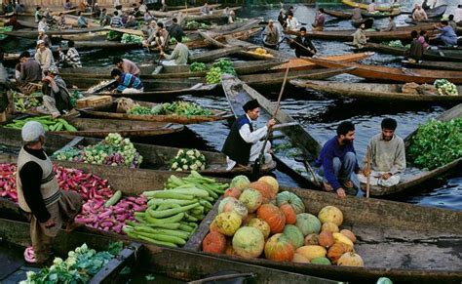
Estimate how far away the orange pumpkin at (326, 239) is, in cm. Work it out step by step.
Opposite edges: (326, 230), (326, 248)
Physical size ≈ 21.3 cm
Size in the image = 248 - 230 = 18 px
Focal length ≈ 440 px
Depth = focal length · physical size / size in the image = 440 · 21.3 / 18 = 520.7 cm
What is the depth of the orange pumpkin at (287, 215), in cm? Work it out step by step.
Opposite edges: (285, 203), (293, 224)
Physical size ≈ 28.2 cm
Size in the image = √((293 - 285)² + (224 - 203)²) = 22 px
Depth = focal length · physical size / size in the image = 440 · 28.2 / 22 = 564.0 cm
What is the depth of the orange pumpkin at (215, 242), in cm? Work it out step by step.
Opposite edges: (202, 242), (226, 242)
Physical size ≈ 28.2 cm
Size in the image = 226 - 202 = 24 px
Depth = focal length · physical size / size in the image = 440 · 28.2 / 24 = 517.0 cm
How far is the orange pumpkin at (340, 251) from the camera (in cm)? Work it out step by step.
Opposite edges: (328, 258), (348, 244)
Physical size ≈ 28.0 cm
Size in the image = √((348 - 328)² + (258 - 244)²) = 24 px
Depth = focal length · physical size / size in the image = 440 · 28.0 / 24 = 513.3 cm
